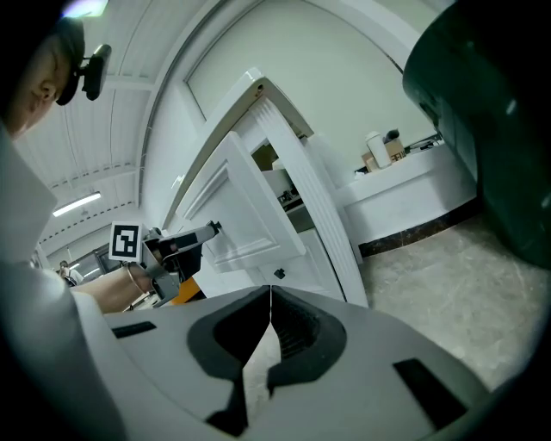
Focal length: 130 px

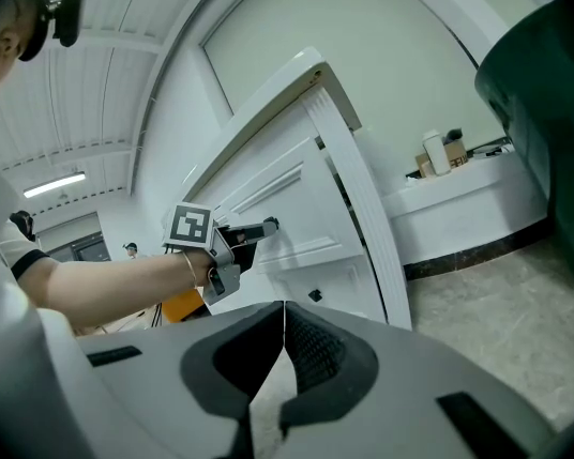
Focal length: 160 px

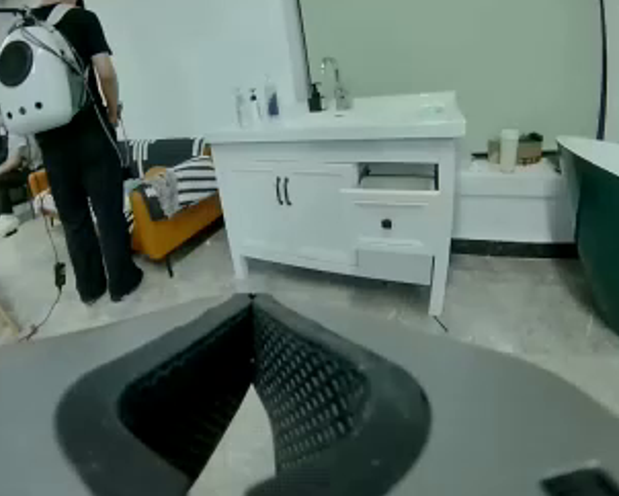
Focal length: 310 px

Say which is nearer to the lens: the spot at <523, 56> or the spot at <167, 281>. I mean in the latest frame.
The spot at <523, 56>.

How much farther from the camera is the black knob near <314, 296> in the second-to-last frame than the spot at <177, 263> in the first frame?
16.1 centimetres.

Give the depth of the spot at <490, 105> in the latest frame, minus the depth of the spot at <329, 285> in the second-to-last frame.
94.7 centimetres.

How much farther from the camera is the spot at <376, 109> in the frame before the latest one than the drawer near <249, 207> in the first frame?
43.8 centimetres.

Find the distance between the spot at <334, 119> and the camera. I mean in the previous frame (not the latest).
24.1 centimetres.

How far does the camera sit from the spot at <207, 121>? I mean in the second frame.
102.0 centimetres.

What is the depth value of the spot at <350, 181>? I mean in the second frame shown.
26.5 centimetres.

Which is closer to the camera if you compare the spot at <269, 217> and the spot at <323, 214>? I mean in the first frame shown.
The spot at <269, 217>.

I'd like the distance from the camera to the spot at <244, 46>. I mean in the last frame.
137.7 centimetres.

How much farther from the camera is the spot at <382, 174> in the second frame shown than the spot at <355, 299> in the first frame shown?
36.1 centimetres.

